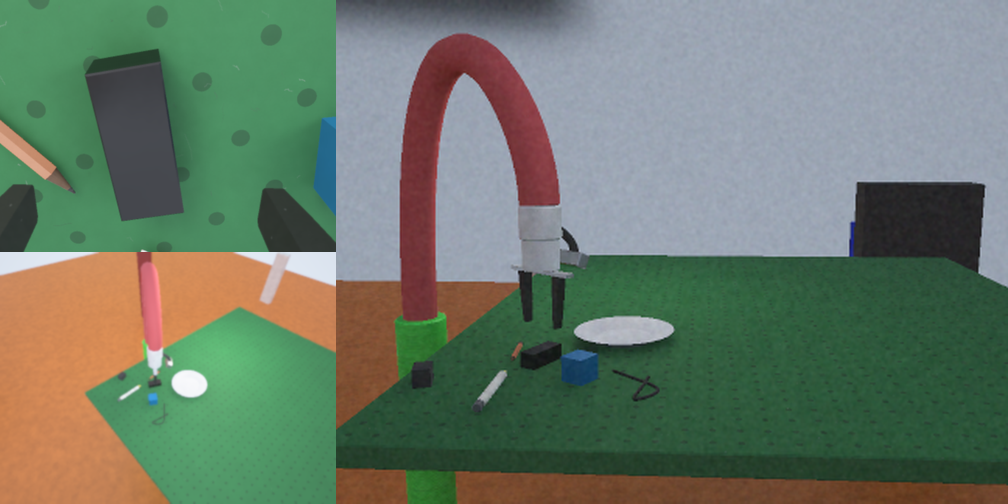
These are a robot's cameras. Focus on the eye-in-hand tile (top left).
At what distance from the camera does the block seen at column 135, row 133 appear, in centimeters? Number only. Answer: 12.9
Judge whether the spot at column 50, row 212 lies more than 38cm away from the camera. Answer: no
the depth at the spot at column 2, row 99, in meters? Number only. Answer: 0.146
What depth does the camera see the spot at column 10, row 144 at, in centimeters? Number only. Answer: 14.6
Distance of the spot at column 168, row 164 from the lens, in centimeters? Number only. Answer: 13.6
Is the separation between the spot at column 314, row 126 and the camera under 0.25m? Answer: yes
